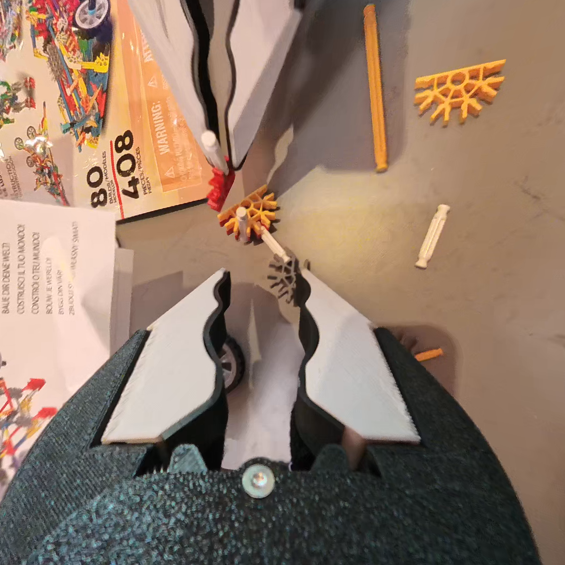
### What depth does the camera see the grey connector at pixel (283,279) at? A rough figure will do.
18 cm

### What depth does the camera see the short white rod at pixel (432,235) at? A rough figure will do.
16 cm

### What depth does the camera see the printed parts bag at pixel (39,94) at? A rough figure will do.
23 cm

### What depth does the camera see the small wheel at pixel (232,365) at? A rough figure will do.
19 cm

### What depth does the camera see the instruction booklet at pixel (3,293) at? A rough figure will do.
8 cm

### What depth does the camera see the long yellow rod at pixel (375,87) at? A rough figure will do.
16 cm

